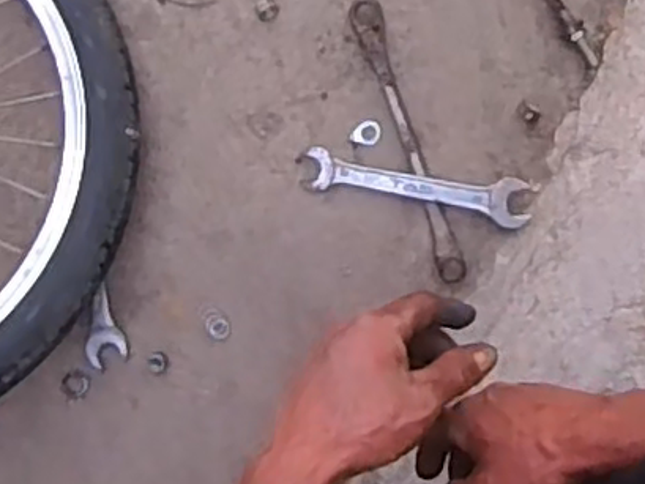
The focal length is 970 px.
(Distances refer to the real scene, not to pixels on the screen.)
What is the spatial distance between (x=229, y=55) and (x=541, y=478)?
42.1 centimetres

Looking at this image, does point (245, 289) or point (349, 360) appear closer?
point (349, 360)

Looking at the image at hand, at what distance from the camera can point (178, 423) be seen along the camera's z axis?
772 millimetres

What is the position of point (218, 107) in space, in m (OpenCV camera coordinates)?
(-0.083, -0.107, 0.779)

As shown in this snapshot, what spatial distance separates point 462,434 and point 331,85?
1.037ft

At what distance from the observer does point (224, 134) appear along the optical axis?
30.58 inches

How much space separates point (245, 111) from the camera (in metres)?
0.78

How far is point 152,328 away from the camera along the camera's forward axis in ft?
2.55

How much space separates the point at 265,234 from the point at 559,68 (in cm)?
26.1

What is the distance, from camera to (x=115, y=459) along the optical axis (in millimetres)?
776

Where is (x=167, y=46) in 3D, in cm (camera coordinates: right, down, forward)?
(-12.4, -15.7, 78.3)

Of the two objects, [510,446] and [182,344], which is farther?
[182,344]

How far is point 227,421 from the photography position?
77.6 cm

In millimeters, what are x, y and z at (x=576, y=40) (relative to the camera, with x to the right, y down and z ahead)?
(192, -152, 733)

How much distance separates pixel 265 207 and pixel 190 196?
61mm

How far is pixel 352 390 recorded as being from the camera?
51.5 centimetres

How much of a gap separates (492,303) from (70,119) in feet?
1.15

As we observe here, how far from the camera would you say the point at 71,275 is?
70.7 centimetres

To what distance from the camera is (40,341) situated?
700 millimetres
